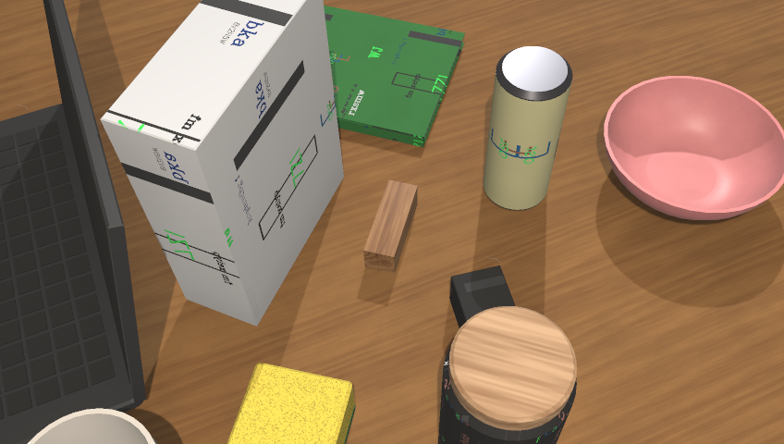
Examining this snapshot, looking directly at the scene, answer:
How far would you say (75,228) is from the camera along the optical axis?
62.1 centimetres

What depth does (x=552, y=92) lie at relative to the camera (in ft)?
1.737

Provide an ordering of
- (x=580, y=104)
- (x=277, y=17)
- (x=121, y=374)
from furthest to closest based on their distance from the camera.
(x=580, y=104)
(x=121, y=374)
(x=277, y=17)

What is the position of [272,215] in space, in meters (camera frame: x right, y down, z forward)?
(-0.083, -0.004, 0.543)

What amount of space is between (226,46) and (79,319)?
0.246 meters

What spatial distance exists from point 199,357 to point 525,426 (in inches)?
10.64

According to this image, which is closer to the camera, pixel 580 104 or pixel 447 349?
pixel 447 349

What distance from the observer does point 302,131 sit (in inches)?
21.53

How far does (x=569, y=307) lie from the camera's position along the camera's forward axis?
584mm

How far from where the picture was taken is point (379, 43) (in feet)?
2.420

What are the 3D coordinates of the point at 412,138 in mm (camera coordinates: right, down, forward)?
(18, -72, 673)

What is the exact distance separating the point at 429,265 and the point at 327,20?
288 mm

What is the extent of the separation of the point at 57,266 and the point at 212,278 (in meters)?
0.143

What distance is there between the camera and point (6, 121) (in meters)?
0.691

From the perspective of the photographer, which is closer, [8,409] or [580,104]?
[8,409]

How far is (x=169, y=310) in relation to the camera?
59.1cm

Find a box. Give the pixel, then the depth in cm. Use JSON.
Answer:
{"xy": [233, 146], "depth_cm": 45.7}

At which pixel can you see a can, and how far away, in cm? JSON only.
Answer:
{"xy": [525, 126], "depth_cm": 55.1}

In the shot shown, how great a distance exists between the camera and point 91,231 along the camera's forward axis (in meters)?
0.620
